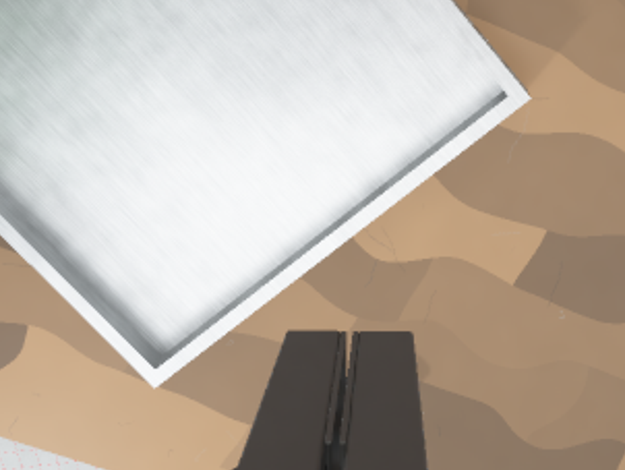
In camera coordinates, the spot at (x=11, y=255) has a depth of 0.450 m.
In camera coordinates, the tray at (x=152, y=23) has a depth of 0.399 m.
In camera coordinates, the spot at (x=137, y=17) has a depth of 0.399 m.
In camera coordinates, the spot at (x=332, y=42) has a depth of 0.394 m.
